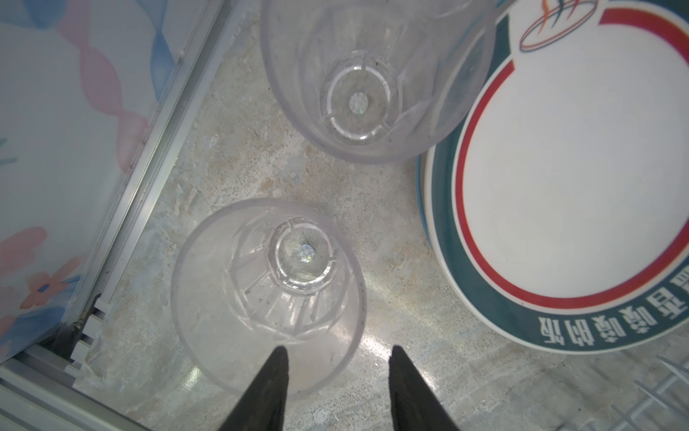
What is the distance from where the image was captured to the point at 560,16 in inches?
4.87

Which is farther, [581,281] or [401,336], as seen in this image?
[401,336]

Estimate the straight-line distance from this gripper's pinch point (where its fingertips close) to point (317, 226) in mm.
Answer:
104

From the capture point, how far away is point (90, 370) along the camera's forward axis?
21.6 centimetres

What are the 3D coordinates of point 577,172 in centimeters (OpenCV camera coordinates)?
(14.9, -2.8, 15.0)

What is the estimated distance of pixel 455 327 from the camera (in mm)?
203

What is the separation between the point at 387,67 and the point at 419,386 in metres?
0.170

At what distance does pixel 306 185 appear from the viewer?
0.600ft

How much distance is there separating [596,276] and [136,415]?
1.272 ft

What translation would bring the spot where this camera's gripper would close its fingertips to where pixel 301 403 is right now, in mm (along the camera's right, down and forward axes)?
(-33, 103, 124)

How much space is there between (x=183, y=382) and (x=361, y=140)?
0.249 meters

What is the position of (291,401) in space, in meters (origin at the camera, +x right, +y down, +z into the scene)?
(-0.042, 0.150, 0.214)

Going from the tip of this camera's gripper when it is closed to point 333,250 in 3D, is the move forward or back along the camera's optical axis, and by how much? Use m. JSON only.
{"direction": "forward", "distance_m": 0.096}

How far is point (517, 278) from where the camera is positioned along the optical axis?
156mm

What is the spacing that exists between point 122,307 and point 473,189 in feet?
0.940

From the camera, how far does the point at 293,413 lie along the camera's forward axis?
220 millimetres

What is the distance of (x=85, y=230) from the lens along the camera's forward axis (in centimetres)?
20.6

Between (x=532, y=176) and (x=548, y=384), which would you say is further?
(x=548, y=384)

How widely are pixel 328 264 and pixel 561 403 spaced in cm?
24.1

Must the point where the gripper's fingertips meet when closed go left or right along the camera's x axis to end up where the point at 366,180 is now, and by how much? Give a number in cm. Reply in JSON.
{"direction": "right", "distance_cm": 2.1}

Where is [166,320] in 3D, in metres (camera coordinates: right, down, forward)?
(-0.147, 0.079, 0.206)

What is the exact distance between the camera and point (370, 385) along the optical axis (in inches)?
8.42

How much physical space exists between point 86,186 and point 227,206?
0.113m

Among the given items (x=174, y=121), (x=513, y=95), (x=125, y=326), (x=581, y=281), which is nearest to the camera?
(x=513, y=95)

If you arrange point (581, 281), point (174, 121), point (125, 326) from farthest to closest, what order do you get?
point (125, 326), point (174, 121), point (581, 281)

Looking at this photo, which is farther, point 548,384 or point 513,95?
point 548,384

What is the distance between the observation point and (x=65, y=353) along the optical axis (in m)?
0.228
